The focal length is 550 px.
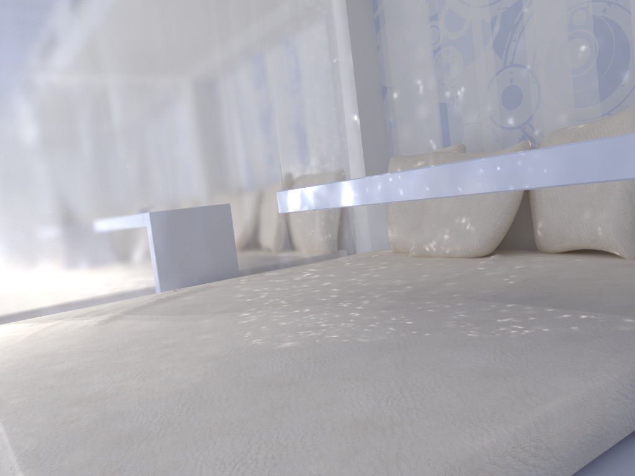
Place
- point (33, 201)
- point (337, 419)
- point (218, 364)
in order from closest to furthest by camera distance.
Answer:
point (337, 419) < point (218, 364) < point (33, 201)

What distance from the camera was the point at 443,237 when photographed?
2.35 meters

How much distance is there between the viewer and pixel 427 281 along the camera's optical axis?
1800 mm

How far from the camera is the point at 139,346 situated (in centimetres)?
138

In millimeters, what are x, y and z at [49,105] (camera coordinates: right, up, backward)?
(-1102, 545, -2264)

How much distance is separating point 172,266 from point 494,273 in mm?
1436

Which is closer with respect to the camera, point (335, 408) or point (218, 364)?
point (335, 408)

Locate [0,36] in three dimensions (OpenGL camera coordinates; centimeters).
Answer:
(-125, 79, -217)

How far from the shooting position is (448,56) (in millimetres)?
2790

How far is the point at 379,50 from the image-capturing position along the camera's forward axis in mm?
3186

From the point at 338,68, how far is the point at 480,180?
2.28 meters

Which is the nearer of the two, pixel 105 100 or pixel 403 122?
pixel 105 100

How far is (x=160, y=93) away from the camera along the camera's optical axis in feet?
8.20

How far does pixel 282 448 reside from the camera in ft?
2.28

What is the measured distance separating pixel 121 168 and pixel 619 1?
2.13 metres

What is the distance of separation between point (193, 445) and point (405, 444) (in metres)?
0.29

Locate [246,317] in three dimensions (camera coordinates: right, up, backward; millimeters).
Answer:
(-202, -225, -1568)

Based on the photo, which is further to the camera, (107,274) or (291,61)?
(291,61)

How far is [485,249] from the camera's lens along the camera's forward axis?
215 centimetres

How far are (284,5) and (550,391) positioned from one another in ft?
8.61

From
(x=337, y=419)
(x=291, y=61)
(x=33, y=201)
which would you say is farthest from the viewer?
(x=291, y=61)

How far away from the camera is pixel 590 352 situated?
0.92 metres

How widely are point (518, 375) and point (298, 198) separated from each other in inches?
32.0
